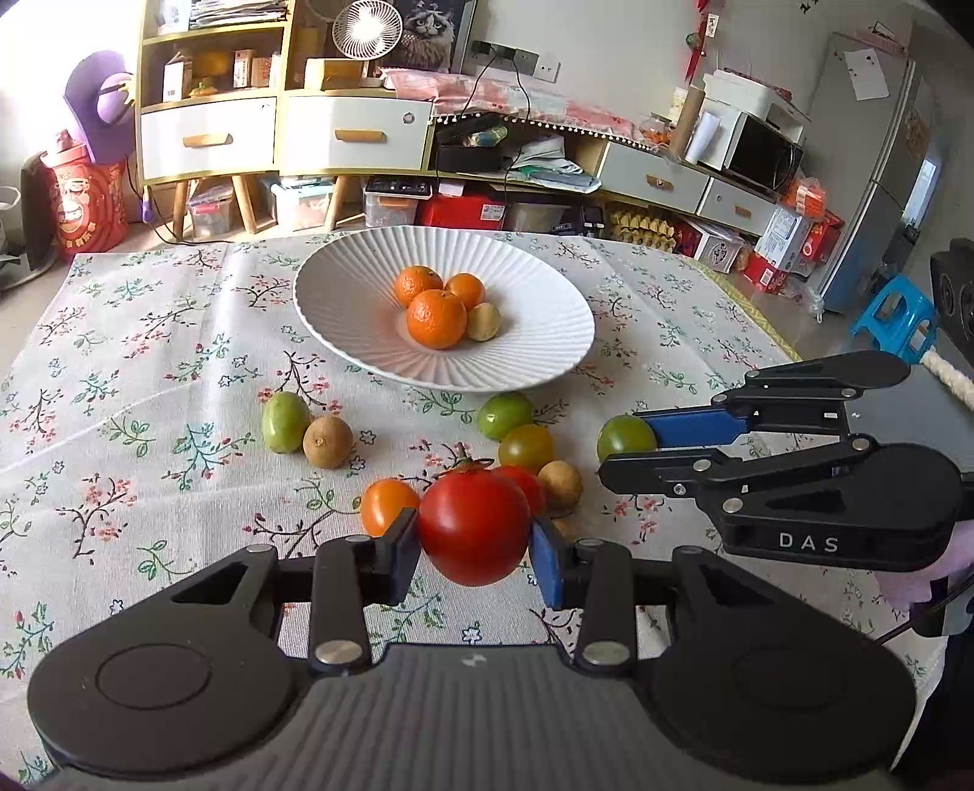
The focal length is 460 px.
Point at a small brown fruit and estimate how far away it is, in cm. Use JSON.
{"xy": [485, 322], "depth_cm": 30.9}
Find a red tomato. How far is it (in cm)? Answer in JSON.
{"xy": [474, 529], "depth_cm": 13.1}
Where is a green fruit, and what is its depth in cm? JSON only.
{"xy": [505, 415], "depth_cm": 25.7}
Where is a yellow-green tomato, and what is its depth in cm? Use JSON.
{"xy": [525, 446], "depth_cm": 24.2}
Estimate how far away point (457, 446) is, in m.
0.261
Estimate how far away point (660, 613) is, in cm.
20.1
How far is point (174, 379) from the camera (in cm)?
24.6
